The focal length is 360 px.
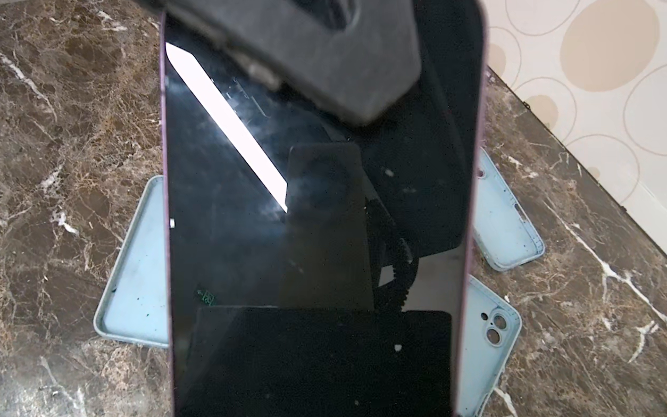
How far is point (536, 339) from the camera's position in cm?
36.4

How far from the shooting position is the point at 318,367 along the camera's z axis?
0.285 ft

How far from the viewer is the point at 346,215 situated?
0.085 meters

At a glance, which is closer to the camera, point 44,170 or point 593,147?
point 44,170

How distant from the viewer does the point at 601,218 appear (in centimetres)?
47.6

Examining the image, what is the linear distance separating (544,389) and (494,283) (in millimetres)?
102

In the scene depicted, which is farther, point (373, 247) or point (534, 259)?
point (534, 259)

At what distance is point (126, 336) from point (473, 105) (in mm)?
298

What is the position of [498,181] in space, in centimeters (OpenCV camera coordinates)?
(20.1, -2.9, 45.7)

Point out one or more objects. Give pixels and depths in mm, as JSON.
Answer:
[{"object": "purple-edged phone", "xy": [315, 310], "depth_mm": 86}]

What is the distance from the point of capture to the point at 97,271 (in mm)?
293

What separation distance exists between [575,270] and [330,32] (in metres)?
0.461

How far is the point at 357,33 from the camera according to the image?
6.7cm

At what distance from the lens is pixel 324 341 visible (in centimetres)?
8.6

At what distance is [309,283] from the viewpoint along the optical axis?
0.085 metres

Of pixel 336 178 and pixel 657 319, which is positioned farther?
pixel 657 319

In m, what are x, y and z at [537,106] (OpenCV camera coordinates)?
(0.310, -0.143, 0.582)

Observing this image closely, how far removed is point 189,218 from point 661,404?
19.29 inches
